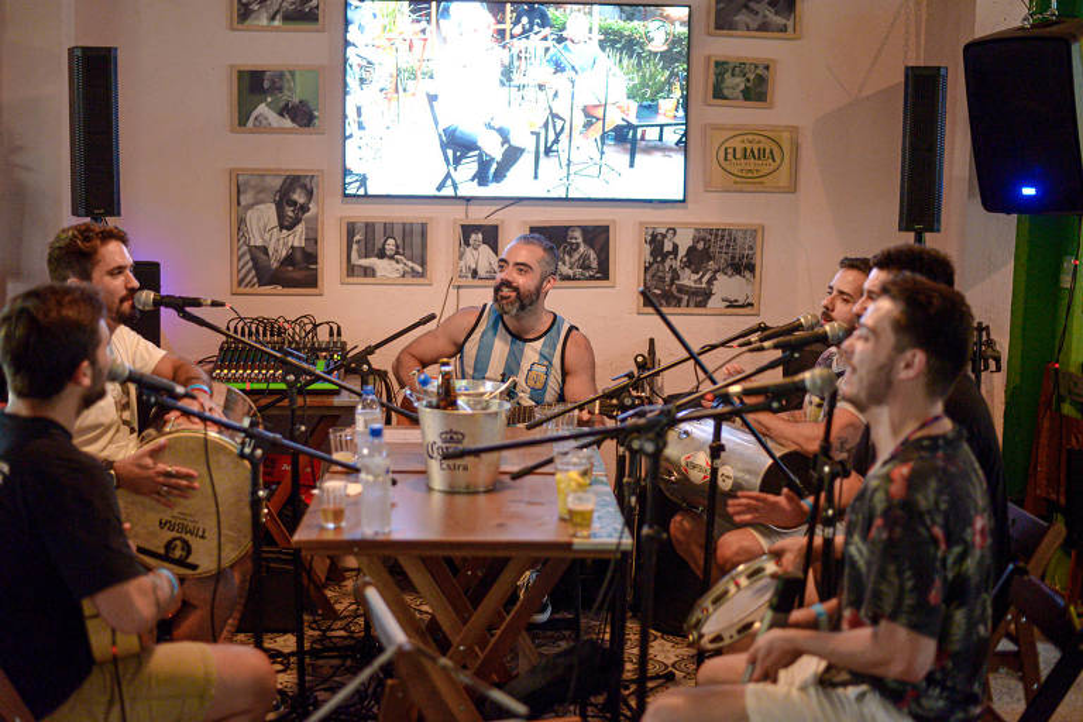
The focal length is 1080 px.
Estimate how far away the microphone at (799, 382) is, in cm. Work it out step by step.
Edges: (726, 387), (836, 386)
Physical size parallel to the image plane ≈ 23.7 cm
Size in pixels = √((836 − 726)² + (387 − 386)²) = 110 px
Depth = focal length × physical size ÷ size in pixels = 1080 × 23.7 ÷ 110 = 232.7 cm
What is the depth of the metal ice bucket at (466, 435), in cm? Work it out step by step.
Edges: (466, 398), (465, 493)
Physical size parallel to the image plane ≈ 26.6 cm
Size in pixels = √((466 − 465)² + (493 − 398)²) = 95 px
Depth = focal length × physical size ÷ size in pixels = 1080 × 26.6 ÷ 95 = 302.4 cm
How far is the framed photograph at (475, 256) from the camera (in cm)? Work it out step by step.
Edges: (478, 221), (478, 284)
Physical size parallel to the image plane ≈ 32.3 cm
Size in pixels = 284 − 221 = 63 px
Depth = focal length × physical size ÷ size in pixels = 1080 × 32.3 ÷ 63 = 553.7 cm
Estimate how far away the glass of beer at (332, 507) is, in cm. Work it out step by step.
Edges: (332, 478), (332, 530)
Physical size parallel to the image plane ≈ 12.9 cm
Size in pixels = 530 − 478 = 52 px
Depth = focal length × physical size ÷ size in pixels = 1080 × 12.9 ÷ 52 = 267.9 cm
